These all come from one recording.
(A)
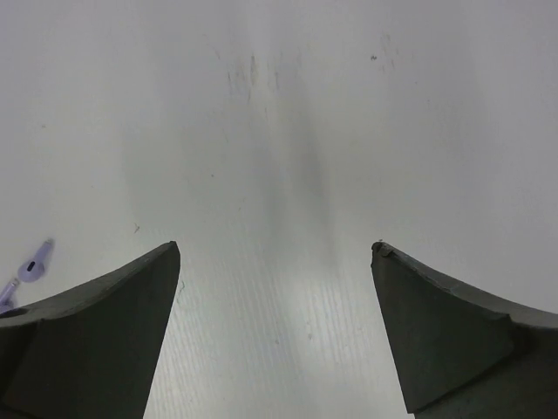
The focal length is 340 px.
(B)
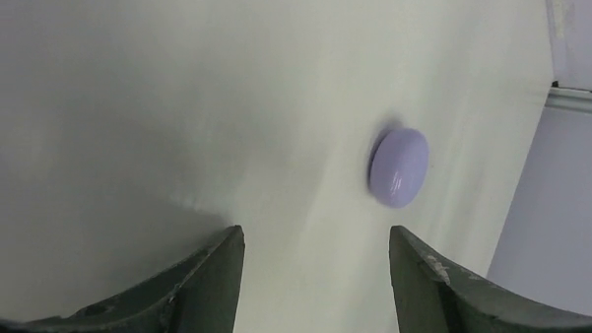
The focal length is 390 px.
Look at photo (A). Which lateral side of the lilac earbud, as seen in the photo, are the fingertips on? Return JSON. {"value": "right"}
